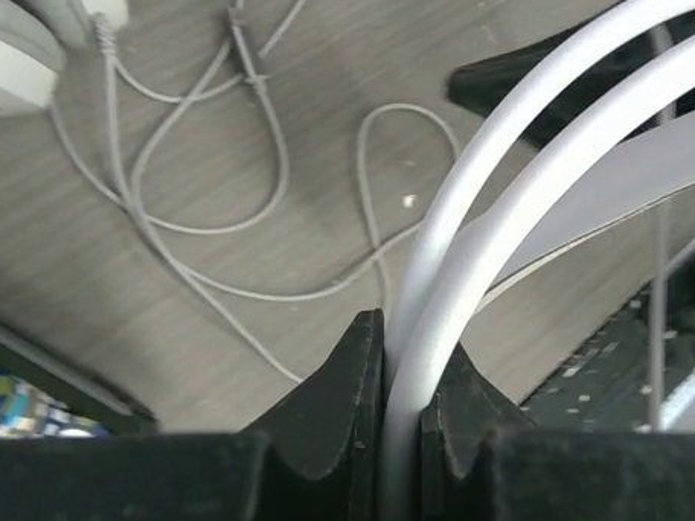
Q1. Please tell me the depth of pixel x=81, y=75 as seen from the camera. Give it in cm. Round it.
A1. about 40cm

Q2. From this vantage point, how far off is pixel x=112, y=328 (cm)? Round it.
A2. about 41cm

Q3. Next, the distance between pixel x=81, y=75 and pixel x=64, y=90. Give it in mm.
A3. about 13mm

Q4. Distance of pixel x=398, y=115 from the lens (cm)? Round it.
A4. about 48cm

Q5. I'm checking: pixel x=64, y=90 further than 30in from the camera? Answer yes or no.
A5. no

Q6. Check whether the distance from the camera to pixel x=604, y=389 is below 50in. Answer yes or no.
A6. yes

